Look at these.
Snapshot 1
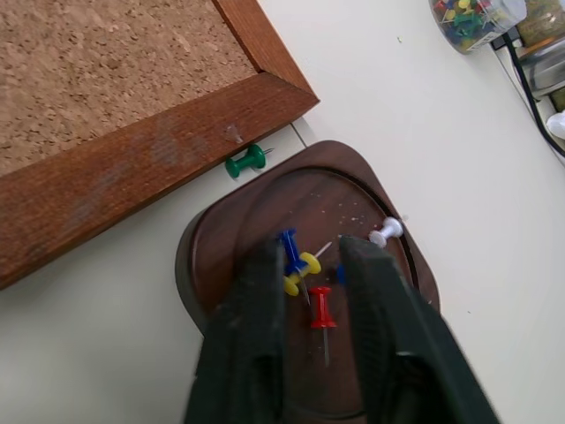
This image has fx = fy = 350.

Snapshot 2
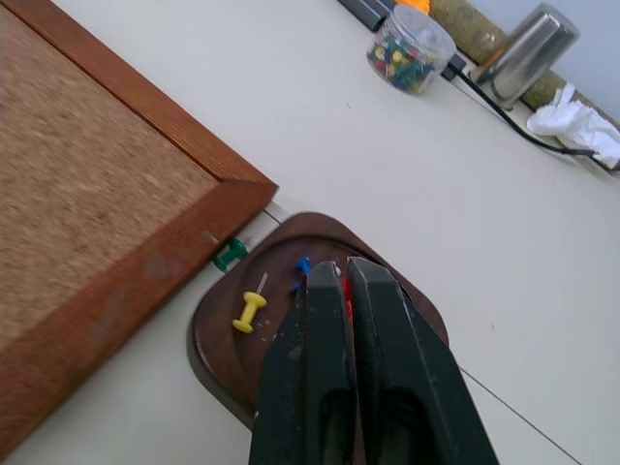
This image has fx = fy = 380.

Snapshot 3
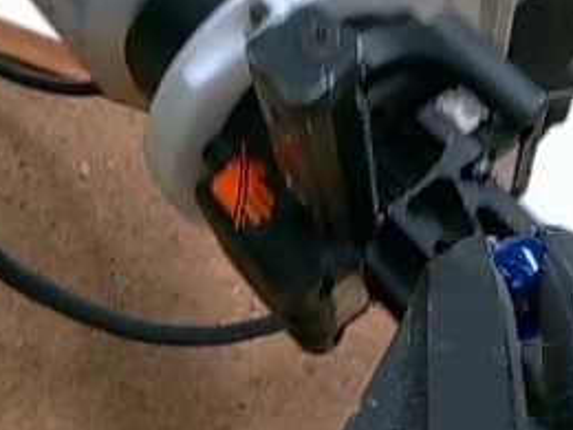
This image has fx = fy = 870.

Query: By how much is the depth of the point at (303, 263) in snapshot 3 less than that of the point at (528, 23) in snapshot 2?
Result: 238 mm
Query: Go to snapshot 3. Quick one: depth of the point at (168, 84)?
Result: about 164 mm
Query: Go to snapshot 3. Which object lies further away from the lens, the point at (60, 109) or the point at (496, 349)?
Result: the point at (60, 109)
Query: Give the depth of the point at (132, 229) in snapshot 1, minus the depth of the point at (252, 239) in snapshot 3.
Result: -66 mm
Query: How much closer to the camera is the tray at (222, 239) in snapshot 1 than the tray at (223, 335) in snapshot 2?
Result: 29 mm
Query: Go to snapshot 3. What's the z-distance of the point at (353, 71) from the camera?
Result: about 138 mm
